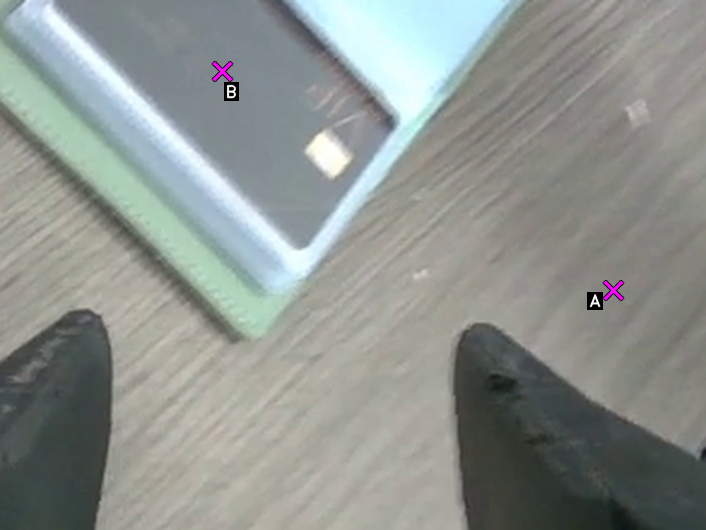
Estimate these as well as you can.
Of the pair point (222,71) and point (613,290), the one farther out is point (613,290).
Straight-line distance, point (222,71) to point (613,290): 0.150 meters.
